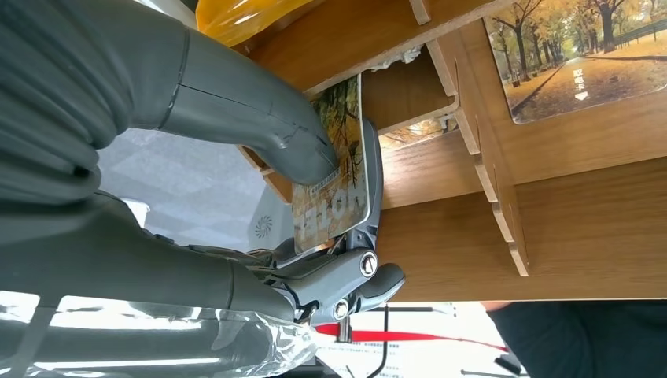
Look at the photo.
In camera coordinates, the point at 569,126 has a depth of 15.7 cm.
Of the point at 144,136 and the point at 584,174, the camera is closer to the point at 584,174.
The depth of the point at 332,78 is 13.0 cm.
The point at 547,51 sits 13.7 cm from the camera.
